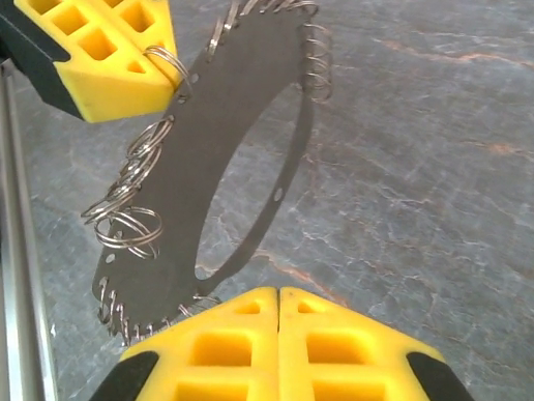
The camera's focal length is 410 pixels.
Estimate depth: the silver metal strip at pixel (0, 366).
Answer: Approx. 29.7 cm.
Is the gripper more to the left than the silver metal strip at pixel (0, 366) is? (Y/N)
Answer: N.
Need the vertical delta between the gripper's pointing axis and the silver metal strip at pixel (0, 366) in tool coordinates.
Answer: Down: 19.7 cm.
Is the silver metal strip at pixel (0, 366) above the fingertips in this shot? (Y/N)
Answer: N.
